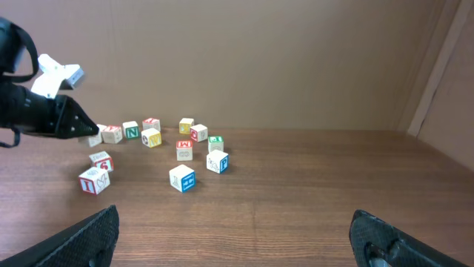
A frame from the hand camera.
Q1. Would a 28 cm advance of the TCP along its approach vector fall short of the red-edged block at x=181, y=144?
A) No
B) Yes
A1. B

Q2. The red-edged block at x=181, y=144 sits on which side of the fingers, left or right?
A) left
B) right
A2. A

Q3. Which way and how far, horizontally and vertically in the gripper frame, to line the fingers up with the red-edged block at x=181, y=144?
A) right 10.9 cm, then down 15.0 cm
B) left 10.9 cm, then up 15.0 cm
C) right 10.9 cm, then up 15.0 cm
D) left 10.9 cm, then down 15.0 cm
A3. D

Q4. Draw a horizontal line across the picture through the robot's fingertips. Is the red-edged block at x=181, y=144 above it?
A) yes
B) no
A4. A

